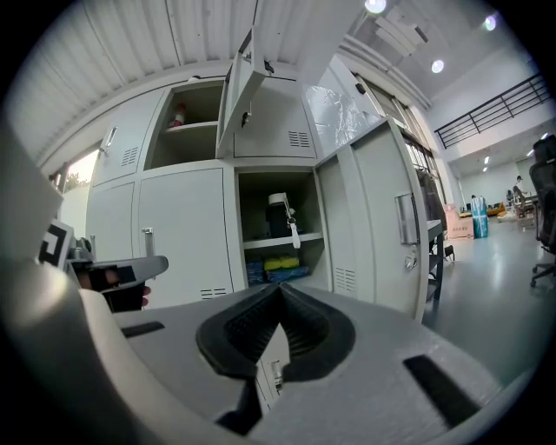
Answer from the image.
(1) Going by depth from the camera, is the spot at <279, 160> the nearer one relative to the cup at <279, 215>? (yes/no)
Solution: Yes.
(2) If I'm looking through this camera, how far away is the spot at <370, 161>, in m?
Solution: 0.237 m.
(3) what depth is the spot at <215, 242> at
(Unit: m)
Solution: 0.304 m.
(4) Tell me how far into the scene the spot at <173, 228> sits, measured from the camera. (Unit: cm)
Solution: 28.2 cm.
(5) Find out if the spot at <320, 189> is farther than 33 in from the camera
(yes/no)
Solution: No.
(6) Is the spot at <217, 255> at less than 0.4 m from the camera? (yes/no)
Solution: Yes.
